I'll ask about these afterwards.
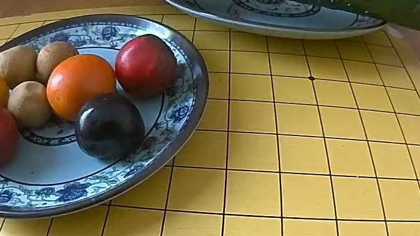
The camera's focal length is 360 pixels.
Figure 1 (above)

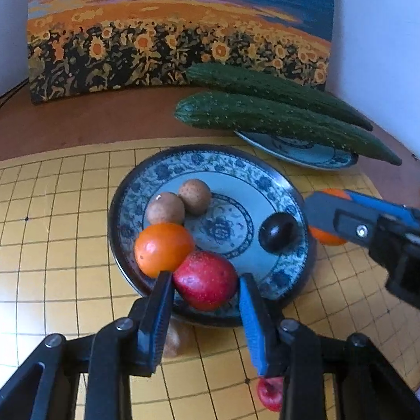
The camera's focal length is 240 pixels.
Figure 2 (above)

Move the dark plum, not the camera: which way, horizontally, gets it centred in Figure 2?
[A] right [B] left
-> [B]
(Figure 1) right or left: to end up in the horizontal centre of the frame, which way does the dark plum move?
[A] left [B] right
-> [B]
